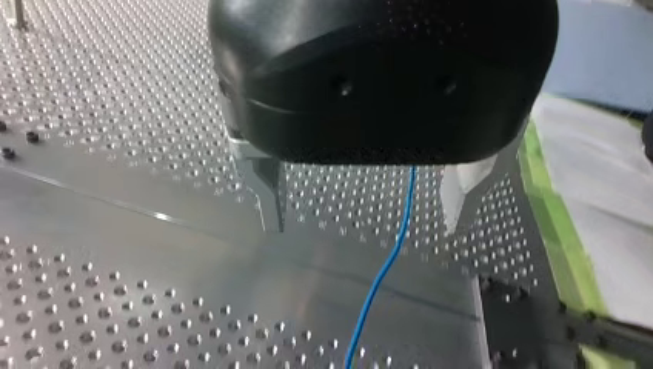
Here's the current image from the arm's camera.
sensor-to-spot at pixel (182, 223) distance	0.38 m
depth at the perforated table at (116, 154)	0.43 m
the spot at pixel (607, 97) → the spot at pixel (321, 340) length	0.94 m
distance to the spot at pixel (202, 145) minus distance to the spot at pixel (321, 340)	0.15 m
3D distance between the perforated table at (116, 154) and the spot at pixel (76, 131)	0.05 m
dist the spot at pixel (250, 291) to the spot at pixel (202, 145)	0.19 m
farther target (the spot at pixel (395, 295), the spot at pixel (607, 97))	The spot at pixel (607, 97)
camera distance the spot at pixel (76, 131) minus the spot at pixel (250, 291)	0.09 m
